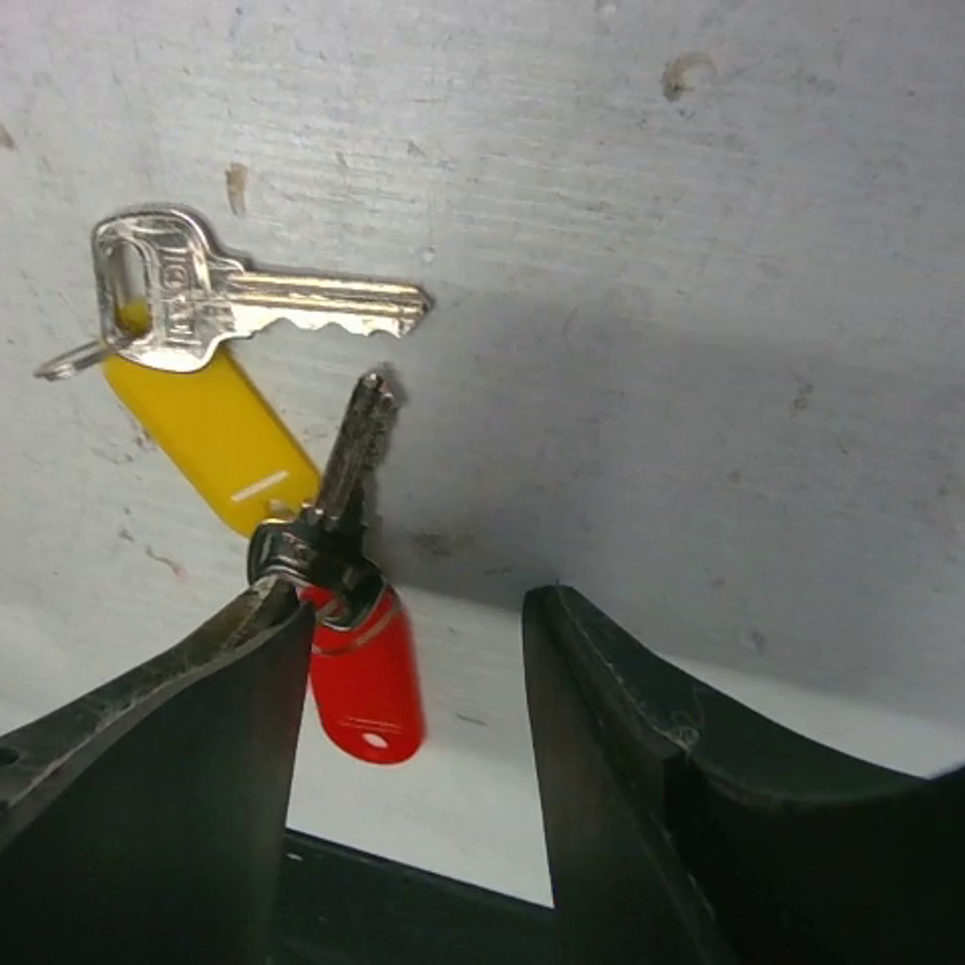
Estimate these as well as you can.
[request] In a horizontally flipped copy of this photo, is the red-tagged key located at <364, 684> to the left or right of the keys located at <208, 433>?
[reply] left
[request] To widen the gap between the keys located at <208, 433> and the red-tagged key located at <364, 684> by nudging only the red-tagged key located at <364, 684>, which side of the red-tagged key located at <364, 684> do you touch, right or left, in the camera's view?
[reply] left
